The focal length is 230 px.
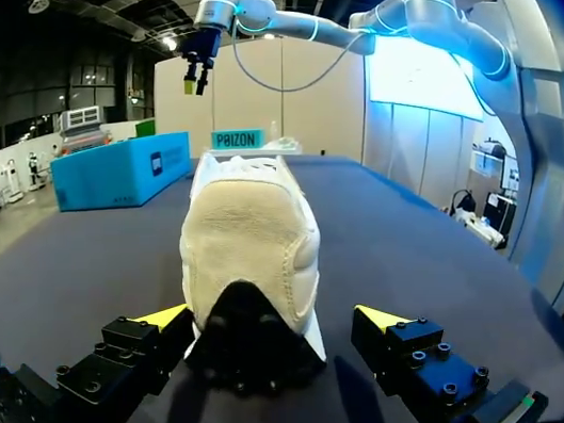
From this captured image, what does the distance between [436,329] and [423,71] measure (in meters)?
2.077

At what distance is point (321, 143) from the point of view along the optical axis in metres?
2.149

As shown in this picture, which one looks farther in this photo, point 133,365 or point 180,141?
point 180,141

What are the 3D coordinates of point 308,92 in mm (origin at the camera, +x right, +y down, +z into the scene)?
(268, -1174, 1986)

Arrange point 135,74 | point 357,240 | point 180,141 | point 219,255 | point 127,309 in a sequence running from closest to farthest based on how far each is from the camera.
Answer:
1. point 219,255
2. point 127,309
3. point 357,240
4. point 180,141
5. point 135,74

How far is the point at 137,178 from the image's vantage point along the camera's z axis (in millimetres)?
385

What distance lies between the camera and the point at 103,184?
37.4 cm

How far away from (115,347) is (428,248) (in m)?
0.339

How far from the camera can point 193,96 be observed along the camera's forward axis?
221.5 cm

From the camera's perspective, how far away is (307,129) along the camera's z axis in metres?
2.130

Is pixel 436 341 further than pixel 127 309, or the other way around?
pixel 127 309

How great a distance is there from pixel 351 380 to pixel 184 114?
2796 mm

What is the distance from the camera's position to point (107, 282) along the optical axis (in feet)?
0.601

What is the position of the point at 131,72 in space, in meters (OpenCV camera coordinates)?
(-4.299, -4.144, 4.549)

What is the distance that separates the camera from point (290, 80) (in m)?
1.977

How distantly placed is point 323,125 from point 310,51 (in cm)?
79.3

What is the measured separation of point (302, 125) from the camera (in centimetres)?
212.7

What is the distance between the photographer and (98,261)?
21.6 cm

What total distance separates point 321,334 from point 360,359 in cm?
3.7

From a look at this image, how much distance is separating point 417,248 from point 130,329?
0.317 m

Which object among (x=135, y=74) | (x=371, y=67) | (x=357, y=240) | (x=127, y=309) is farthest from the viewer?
(x=135, y=74)

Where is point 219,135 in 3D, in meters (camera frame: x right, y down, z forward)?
(-0.514, -0.631, 1.744)

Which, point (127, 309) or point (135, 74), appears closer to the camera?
point (127, 309)
